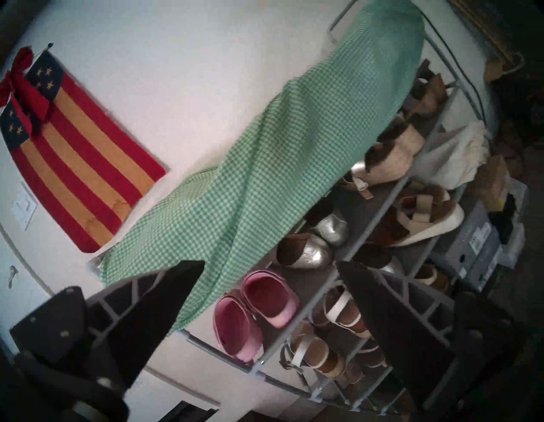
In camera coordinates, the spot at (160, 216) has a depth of 0.28 m.
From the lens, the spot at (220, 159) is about 0.61 m away.
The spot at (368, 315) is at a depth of 0.08 m.
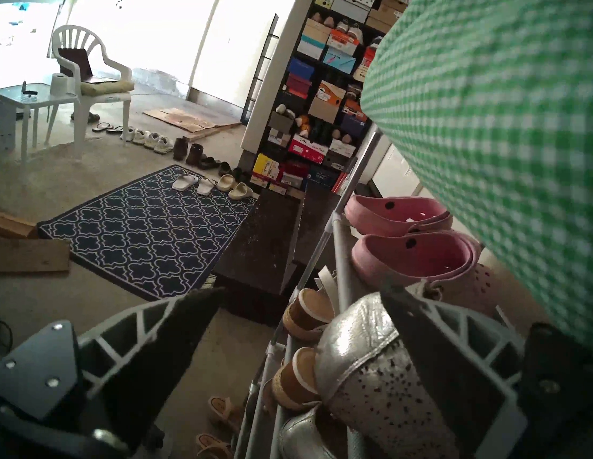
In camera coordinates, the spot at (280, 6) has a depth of 3.58 m.
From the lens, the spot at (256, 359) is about 0.93 m away.
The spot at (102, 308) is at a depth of 0.84 m.
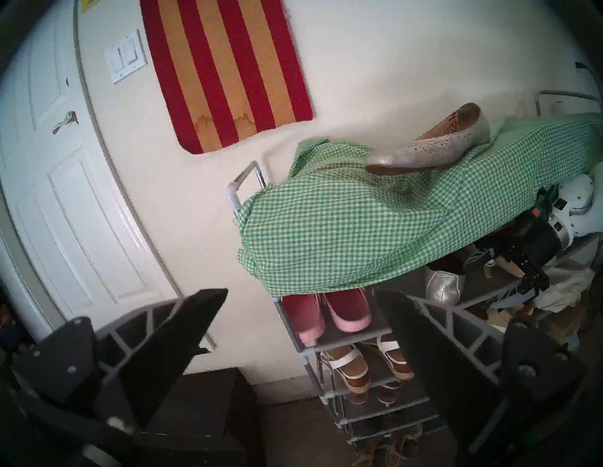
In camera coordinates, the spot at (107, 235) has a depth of 0.73 m.
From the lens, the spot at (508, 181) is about 0.27 m away.
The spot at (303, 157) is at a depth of 0.51 m.
